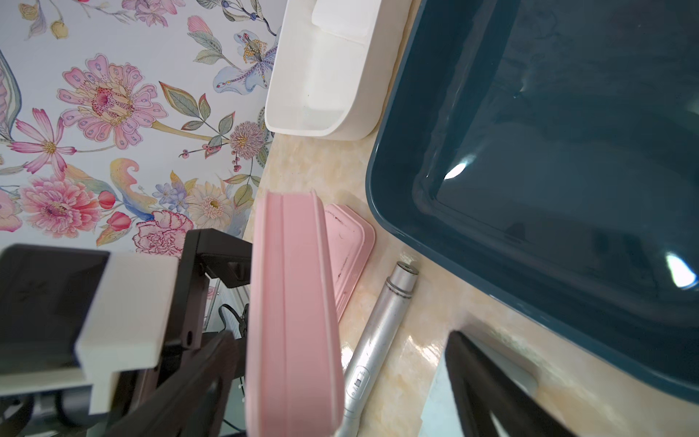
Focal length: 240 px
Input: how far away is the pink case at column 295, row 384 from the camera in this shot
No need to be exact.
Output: 7 centimeters
